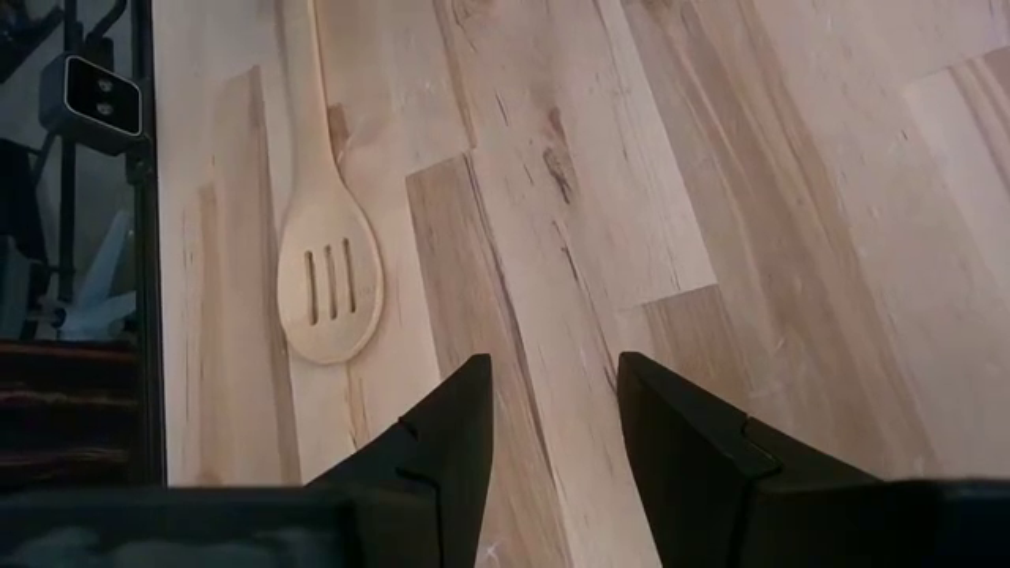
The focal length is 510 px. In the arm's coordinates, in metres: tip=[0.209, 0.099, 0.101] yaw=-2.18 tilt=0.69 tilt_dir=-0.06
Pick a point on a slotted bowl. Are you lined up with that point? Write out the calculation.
Slotted bowl: pixel (329, 292)
Going straight down, the gripper lands at: (650, 385)
Gap right in the image ≈ -0.166 m
Gap up in the image ≈ 0.050 m
Image right, in the arm's axes = (cos(yaw), sin(yaw)) = (cos(-2.18), sin(-2.18)) = (-0.572, -0.820)
Image up, in the arm's axes = (-sin(yaw), cos(yaw)) = (0.820, -0.572)
Move = gap right × image right + gap up × image up = -0.166 × (-0.572, -0.820) + 0.050 × (0.820, -0.572) = (0.136, 0.108) m
Target = tip + move = (0.209, 0.099) + (0.136, 0.108) = (0.345, 0.207) m
Length of the move = √(0.136² + 0.108²) = 0.174 m
Lined up (within 0.02 m)? 0.174 ≥ 0.02, so no
